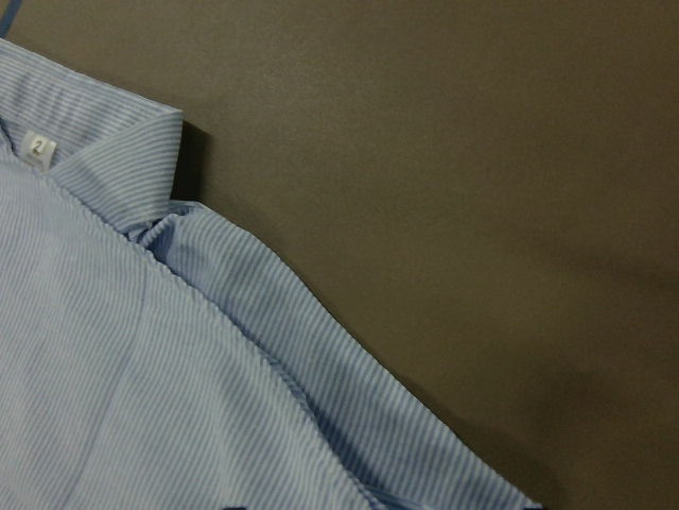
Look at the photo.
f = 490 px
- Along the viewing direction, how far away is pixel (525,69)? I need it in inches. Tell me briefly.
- Close to 6.8 inches.
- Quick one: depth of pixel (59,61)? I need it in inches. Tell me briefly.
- That's 10.1 inches.
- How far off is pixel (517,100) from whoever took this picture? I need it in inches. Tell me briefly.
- The camera is 6.8 inches from pixel (517,100).
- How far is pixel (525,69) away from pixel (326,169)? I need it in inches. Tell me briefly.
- It's about 3.2 inches.
